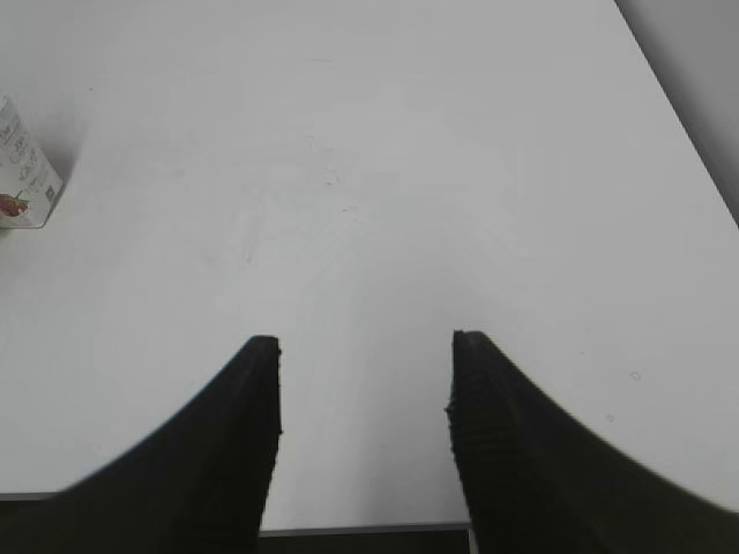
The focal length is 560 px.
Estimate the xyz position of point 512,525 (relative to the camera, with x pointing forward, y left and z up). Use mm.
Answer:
(81, -20, -38)

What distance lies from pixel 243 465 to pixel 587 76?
21.95 inches

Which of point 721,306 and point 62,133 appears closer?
point 721,306

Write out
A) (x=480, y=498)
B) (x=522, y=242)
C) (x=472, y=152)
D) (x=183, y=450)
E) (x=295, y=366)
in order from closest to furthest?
(x=183, y=450) → (x=480, y=498) → (x=295, y=366) → (x=522, y=242) → (x=472, y=152)

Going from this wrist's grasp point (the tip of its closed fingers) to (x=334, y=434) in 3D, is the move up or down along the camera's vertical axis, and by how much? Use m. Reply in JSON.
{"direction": "down", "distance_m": 0.084}

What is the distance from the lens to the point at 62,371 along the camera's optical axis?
1.229 ft

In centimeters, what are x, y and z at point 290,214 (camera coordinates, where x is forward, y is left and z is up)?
(45.3, 6.6, 3.4)

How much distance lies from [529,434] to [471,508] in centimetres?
3.4

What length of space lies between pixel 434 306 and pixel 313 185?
5.91 inches

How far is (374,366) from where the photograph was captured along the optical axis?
1.229 feet

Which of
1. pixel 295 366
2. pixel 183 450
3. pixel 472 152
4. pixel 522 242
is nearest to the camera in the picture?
pixel 183 450

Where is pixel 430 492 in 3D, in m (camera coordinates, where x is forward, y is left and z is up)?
(0.329, -0.033, -0.137)

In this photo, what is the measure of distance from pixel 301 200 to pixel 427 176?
4.23 inches

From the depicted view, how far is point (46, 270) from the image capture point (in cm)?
42.2

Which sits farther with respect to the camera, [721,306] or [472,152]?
[472,152]

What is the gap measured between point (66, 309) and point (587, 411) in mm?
358

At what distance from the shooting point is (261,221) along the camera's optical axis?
0.449 metres

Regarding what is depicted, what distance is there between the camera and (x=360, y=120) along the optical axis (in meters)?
0.518

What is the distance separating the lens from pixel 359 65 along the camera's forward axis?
22.32 inches

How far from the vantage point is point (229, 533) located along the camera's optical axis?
0.268ft

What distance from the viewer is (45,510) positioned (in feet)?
0.209

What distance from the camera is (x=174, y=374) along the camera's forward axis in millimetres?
372

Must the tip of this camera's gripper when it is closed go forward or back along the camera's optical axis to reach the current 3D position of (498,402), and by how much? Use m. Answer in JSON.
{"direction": "back", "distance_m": 0.032}

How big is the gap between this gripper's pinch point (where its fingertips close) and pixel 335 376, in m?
0.257

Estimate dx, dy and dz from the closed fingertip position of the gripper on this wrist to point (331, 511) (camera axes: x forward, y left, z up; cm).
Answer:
(20.2, 2.2, -12.0)

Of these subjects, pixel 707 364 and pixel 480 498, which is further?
pixel 707 364

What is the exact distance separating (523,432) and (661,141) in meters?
0.496
